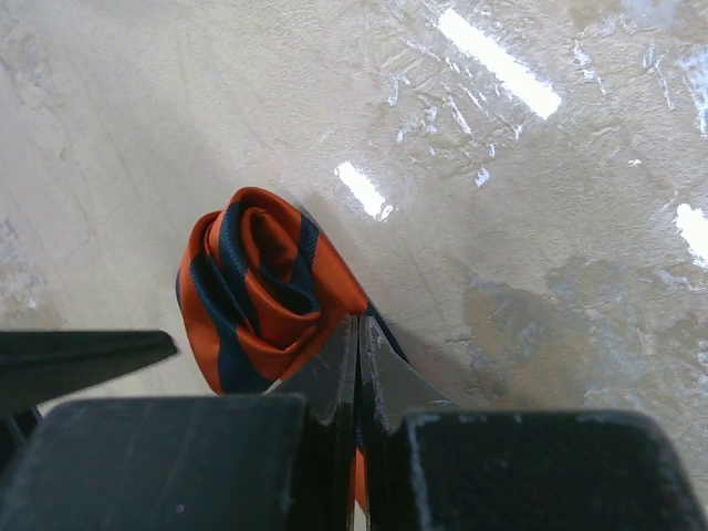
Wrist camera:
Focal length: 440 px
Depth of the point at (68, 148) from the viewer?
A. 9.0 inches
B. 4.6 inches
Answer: A
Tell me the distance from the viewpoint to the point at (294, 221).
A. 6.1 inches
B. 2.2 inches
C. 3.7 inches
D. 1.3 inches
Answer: A
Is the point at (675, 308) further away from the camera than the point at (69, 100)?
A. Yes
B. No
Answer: B
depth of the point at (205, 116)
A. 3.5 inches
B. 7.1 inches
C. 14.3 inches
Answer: B
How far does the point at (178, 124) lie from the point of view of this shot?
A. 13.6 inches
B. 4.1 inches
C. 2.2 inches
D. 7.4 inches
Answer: D
